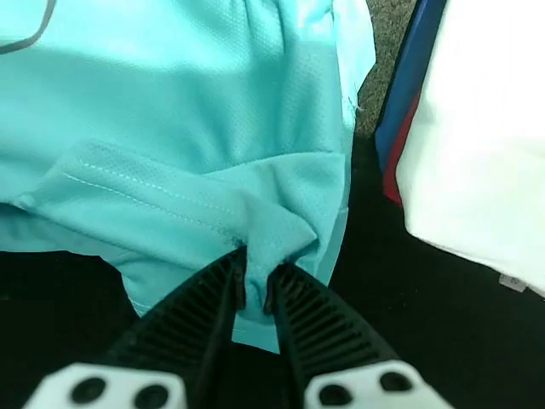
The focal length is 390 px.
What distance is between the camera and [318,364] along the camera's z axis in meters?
0.085

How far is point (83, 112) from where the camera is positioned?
171mm

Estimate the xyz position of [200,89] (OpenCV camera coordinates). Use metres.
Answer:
(-0.029, -0.047, 0.166)

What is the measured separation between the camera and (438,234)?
0.145m

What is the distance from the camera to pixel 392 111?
0.194 meters

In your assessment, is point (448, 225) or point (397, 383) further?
point (448, 225)

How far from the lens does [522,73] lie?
0.153m

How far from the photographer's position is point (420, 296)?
0.234m

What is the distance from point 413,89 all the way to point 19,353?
0.934ft

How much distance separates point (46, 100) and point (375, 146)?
0.161 metres

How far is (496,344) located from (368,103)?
0.171 m

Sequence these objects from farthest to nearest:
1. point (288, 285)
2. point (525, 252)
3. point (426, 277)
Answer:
point (426, 277)
point (525, 252)
point (288, 285)

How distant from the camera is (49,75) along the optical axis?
0.170 metres

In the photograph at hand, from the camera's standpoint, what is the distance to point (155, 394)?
73mm

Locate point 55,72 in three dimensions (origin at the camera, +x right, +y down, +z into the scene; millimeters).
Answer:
(-93, -56, 170)

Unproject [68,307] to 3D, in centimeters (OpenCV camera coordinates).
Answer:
(-12.5, 6.7, 24.4)

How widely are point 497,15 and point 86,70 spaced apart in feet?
0.559

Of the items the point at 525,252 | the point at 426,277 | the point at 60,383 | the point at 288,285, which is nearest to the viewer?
the point at 60,383

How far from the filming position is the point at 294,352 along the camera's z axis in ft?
0.292

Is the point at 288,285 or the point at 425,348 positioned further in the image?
the point at 425,348

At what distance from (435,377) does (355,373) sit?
0.688ft

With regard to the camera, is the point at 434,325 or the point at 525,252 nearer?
the point at 525,252

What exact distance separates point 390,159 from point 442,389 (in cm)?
16.3
